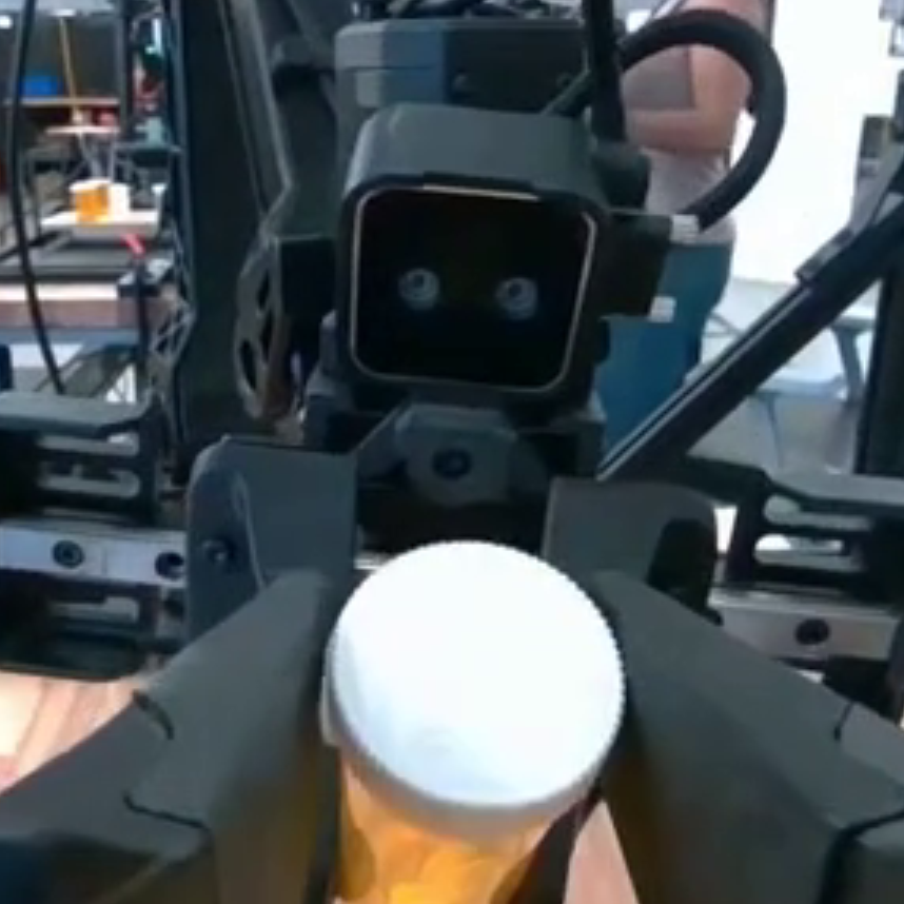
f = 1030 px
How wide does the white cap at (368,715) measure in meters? ~0.025 m
